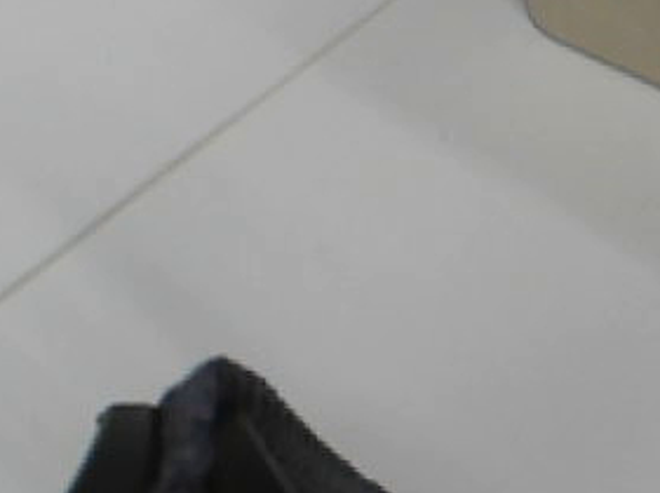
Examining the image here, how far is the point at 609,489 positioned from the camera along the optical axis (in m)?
0.467

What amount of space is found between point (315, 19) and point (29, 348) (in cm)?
23.9

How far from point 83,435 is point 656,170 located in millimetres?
283

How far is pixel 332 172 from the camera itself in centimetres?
56.8

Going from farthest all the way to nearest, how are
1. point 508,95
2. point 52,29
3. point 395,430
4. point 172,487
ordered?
point 52,29 → point 508,95 → point 395,430 → point 172,487

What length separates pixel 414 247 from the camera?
0.538 m

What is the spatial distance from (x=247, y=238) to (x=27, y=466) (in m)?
0.146

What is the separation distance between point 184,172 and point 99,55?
0.104 m

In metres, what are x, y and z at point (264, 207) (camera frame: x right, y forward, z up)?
(-0.031, 0.559, 0.019)

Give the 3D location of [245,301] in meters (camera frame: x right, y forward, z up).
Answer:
(-0.038, 0.530, -0.025)

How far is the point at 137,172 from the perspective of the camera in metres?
0.581

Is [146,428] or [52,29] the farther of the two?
[52,29]

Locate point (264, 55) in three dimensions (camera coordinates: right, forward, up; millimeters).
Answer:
(-35, 618, 103)

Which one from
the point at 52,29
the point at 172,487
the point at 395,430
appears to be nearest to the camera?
the point at 172,487

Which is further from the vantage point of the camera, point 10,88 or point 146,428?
point 10,88

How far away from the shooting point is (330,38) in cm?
62.0

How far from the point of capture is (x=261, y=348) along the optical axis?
51.5 centimetres

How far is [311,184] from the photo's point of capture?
565mm

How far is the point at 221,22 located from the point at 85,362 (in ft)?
0.717

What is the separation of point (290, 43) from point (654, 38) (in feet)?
0.596

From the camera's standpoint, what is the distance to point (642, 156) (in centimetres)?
55.6

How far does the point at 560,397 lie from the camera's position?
0.491 metres

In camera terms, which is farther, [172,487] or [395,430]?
[395,430]
